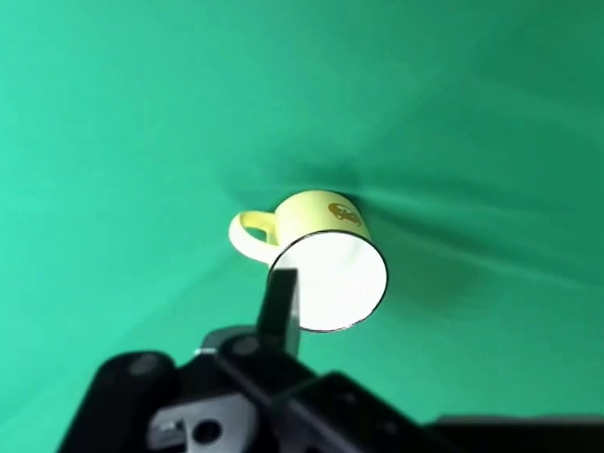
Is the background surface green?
Yes, the surface is green.
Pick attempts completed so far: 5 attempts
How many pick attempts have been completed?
5 attempts
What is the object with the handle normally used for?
Holding drinks
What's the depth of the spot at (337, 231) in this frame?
43.3 cm.
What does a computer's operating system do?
It manages the computer's hardware and lets other programs run.
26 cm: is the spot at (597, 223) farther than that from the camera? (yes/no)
Yes.
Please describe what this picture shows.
A pale yellow mug with a white inside and a dark rim rests on a green surface, with part of a black gripper in the foreground.
